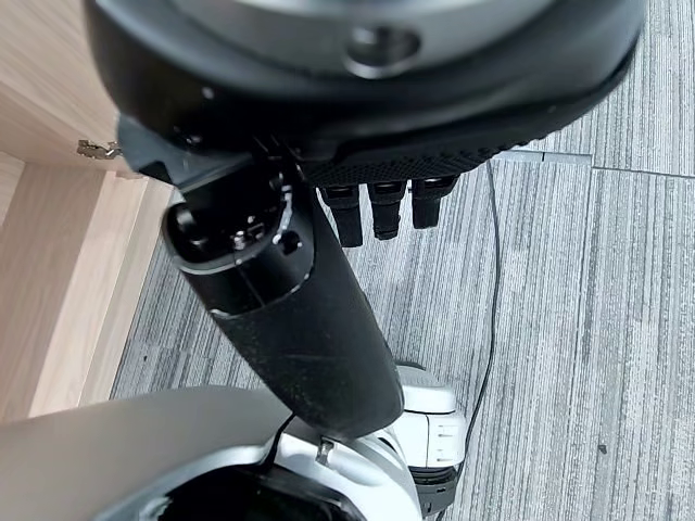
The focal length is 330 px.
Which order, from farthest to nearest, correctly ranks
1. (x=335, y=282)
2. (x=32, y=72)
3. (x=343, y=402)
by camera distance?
1. (x=32, y=72)
2. (x=343, y=402)
3. (x=335, y=282)

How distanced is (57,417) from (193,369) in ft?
1.873

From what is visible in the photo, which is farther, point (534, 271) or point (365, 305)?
point (534, 271)

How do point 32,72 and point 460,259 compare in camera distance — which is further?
point 460,259

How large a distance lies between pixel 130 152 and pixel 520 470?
633mm

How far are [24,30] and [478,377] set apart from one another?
719 mm

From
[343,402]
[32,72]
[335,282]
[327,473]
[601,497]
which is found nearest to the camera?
[335,282]

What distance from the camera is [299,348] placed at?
74 mm

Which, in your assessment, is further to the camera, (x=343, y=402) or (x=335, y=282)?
(x=343, y=402)

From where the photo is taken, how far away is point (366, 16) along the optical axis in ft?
0.126

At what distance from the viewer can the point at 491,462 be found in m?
0.513

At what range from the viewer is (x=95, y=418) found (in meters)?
0.122

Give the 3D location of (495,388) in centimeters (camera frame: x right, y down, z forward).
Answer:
(23.9, 18.7, 52.3)

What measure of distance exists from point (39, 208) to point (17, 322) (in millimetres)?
230

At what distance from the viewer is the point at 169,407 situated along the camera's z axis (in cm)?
13.5

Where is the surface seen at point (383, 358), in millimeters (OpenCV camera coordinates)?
(11, 26, 98)

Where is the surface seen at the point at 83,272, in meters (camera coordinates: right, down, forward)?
(-0.498, 0.004, 0.618)

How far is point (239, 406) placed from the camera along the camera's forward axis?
140mm

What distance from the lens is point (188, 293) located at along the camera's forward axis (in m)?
0.678

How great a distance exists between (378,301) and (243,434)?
480 millimetres

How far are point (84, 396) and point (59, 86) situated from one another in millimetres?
510

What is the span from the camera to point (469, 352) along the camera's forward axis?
0.540 m

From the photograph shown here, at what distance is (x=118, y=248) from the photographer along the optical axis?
0.616 m
